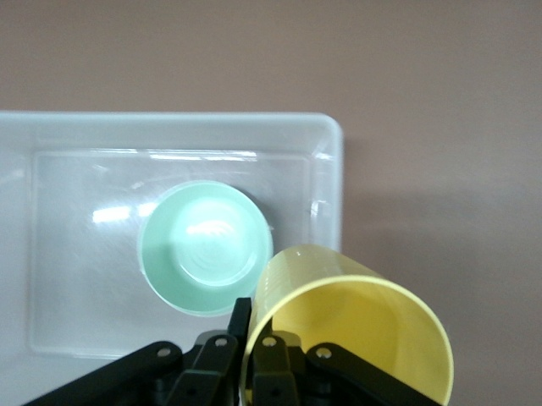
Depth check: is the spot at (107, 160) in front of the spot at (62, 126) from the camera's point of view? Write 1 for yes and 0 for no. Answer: 0
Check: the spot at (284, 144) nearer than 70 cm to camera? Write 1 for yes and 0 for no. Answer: 1
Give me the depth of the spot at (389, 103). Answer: roughly 33.5 cm
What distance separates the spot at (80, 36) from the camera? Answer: roughly 34.4 cm
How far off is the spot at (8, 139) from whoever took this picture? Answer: roughly 30.7 cm
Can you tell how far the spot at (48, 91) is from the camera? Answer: roughly 34.4 cm
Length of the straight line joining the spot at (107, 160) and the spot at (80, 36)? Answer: roughly 13.5 cm
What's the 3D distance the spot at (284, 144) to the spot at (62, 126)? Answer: roughly 18.8 cm
